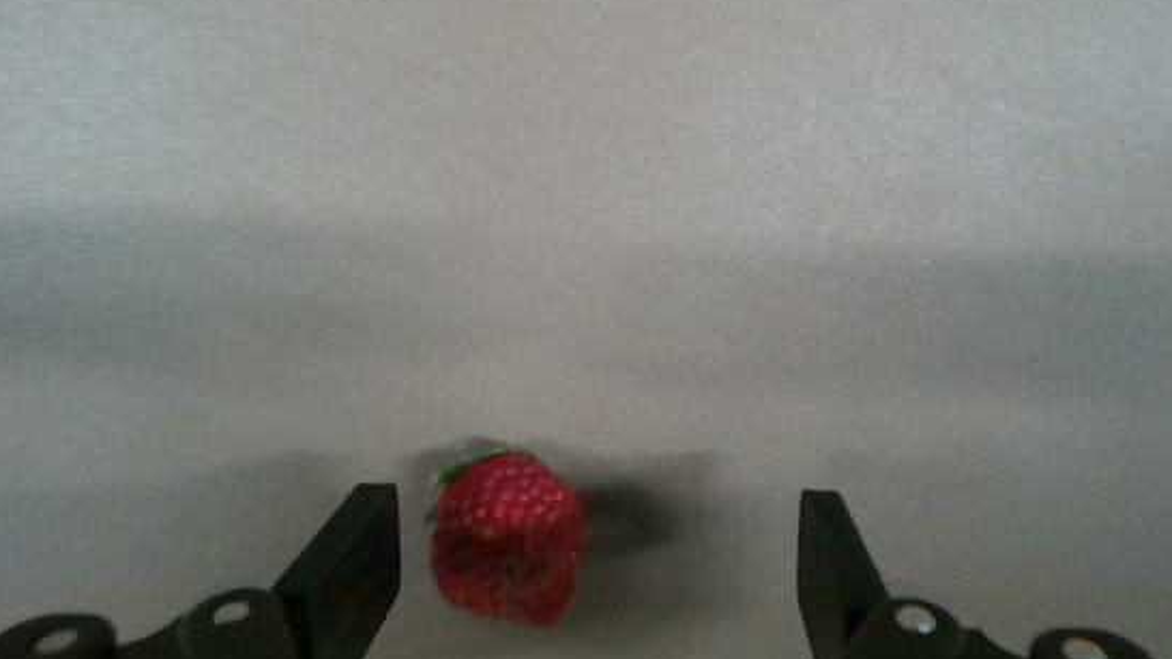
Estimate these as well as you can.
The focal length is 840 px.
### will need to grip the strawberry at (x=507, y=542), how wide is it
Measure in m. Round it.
0.03m.

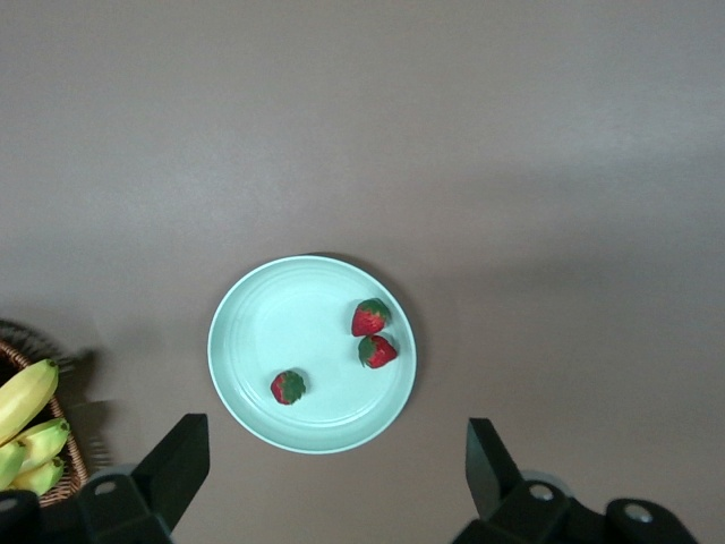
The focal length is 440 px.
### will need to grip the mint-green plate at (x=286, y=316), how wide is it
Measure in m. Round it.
0.20m.

